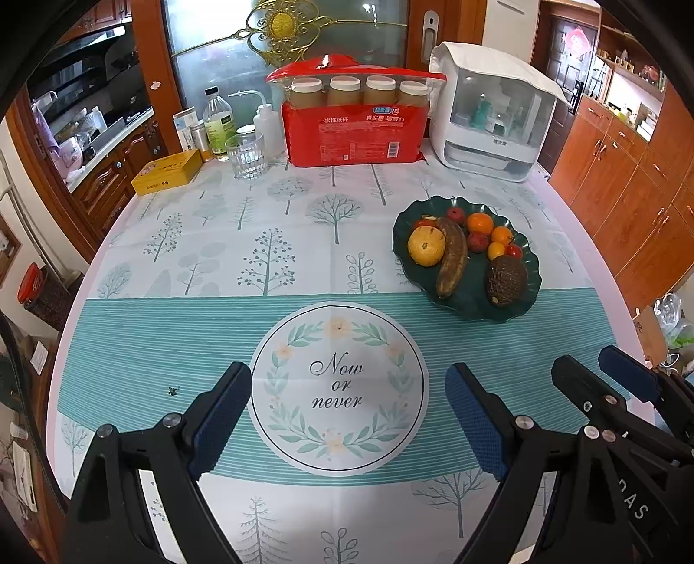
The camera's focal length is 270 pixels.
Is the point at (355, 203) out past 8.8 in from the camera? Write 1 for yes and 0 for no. 1
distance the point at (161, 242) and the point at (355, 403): ~17.2 in.
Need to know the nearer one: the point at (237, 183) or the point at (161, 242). The point at (161, 242).
